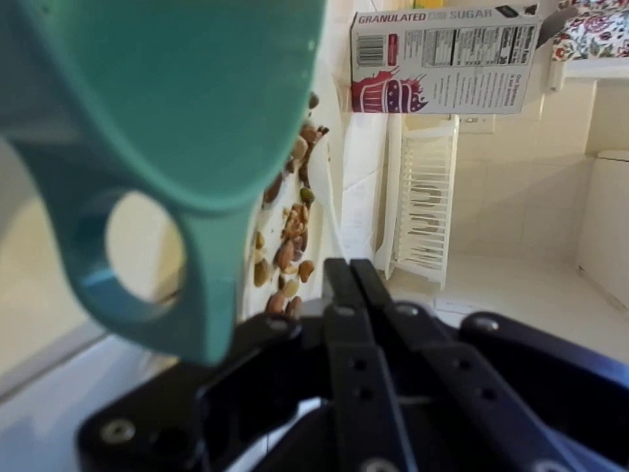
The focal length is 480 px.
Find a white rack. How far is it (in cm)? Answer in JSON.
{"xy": [411, 251], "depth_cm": 109.4}
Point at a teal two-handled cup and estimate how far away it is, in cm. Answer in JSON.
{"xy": [141, 94], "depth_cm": 9.9}
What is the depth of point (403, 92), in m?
0.505
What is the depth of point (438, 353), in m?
0.102
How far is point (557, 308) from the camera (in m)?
0.979
